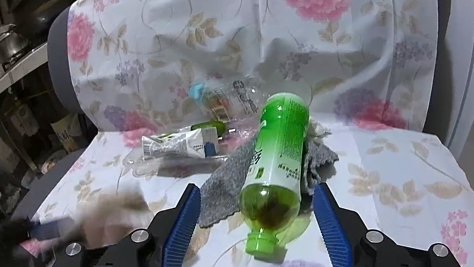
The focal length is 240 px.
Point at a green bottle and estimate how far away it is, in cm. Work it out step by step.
Position in the image: (277, 164)
Endpoints: (247, 170), (300, 181)
Size in the image = √((300 - 247)² + (181 - 170)²) = 54 px
Real size ≈ 5.9 cm
Distance from the camera = focal length · real size / size in the image = 240 · 5.9 / 54 = 26.2 cm
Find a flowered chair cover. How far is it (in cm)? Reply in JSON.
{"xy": [390, 168], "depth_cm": 29.7}
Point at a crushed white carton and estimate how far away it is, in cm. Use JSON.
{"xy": [171, 146], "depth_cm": 31.9}
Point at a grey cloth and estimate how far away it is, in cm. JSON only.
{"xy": [222, 183], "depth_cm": 28.8}
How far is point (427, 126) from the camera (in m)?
0.529
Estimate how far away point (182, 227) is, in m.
0.086
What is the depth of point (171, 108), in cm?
44.1
